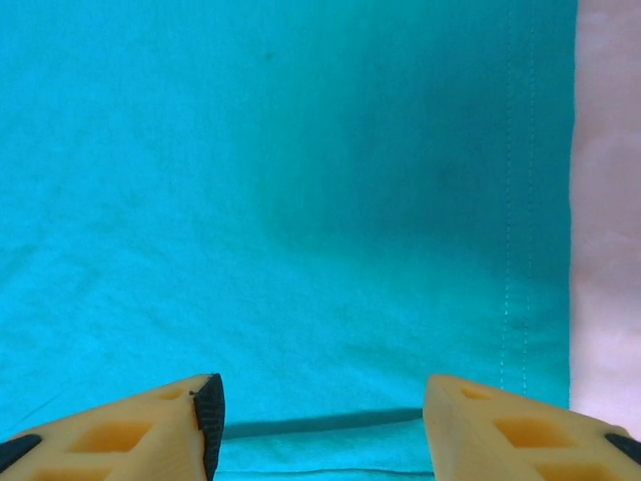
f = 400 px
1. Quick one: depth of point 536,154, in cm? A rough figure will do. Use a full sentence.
In this image, the depth of point 536,154 is roughly 12 cm.
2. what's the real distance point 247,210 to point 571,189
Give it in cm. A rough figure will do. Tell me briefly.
From point 247,210 to point 571,189 it is 11 cm.
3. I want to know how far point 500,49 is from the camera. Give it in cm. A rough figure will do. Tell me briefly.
Point 500,49 lies at roughly 12 cm from the camera.
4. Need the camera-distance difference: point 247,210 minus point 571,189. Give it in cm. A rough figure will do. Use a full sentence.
The depth of point 247,210 minus the depth of point 571,189 comes out to 4 cm.
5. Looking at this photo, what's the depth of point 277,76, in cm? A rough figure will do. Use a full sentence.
Relative to the camera, point 277,76 sits at a depth of 15 cm.
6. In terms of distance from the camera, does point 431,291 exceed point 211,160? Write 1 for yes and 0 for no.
0
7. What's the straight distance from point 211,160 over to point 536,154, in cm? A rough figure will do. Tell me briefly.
Between point 211,160 and point 536,154, the distance is 12 cm.
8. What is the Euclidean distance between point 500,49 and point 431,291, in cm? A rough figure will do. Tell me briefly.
Point 500,49 and point 431,291 are 8 cm apart.
